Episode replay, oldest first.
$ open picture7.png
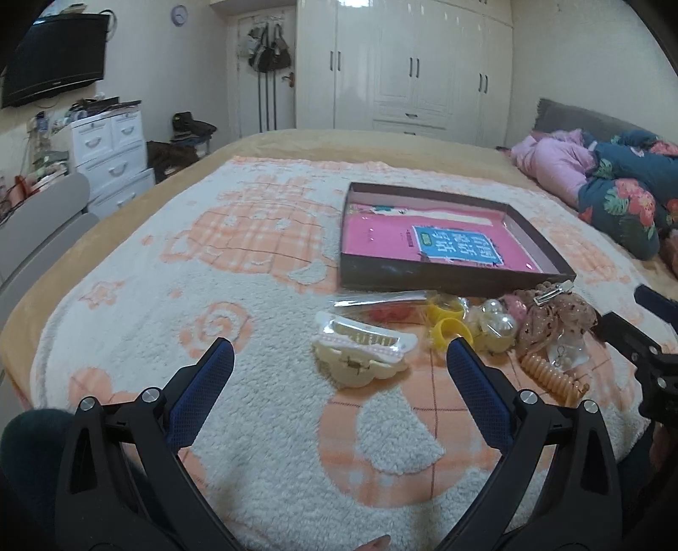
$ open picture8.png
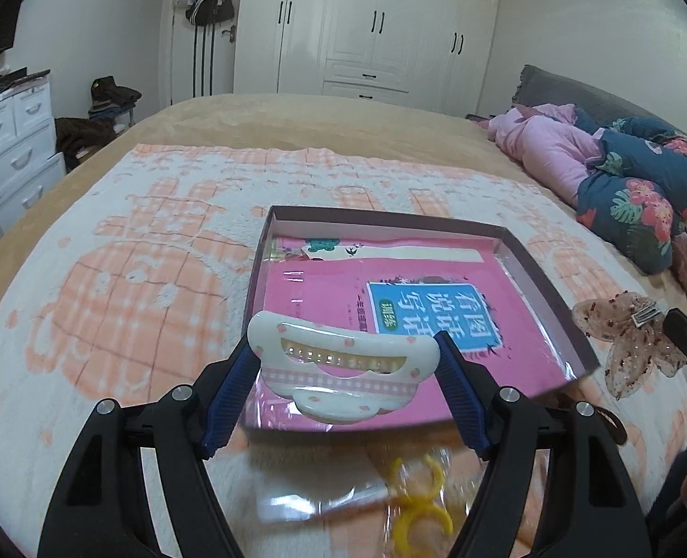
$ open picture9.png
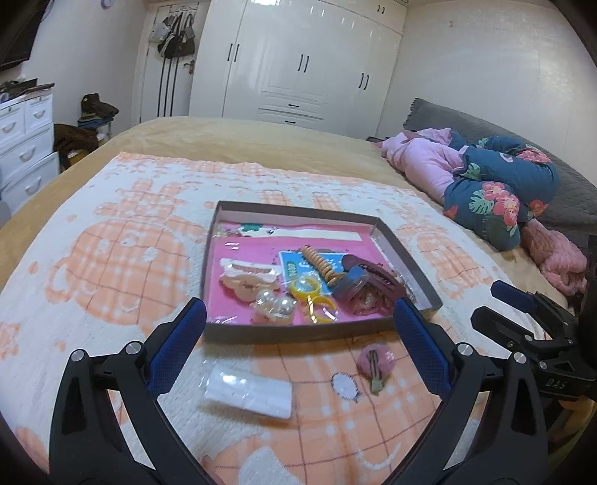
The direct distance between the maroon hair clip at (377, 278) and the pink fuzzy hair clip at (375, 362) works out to 12.6 cm.
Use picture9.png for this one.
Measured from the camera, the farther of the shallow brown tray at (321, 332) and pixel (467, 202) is pixel (467, 202).
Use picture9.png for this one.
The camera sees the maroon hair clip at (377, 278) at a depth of 29.3 cm.
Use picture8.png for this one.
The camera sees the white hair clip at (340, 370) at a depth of 10.2 cm.
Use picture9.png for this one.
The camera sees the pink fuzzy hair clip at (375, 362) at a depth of 19.1 cm.
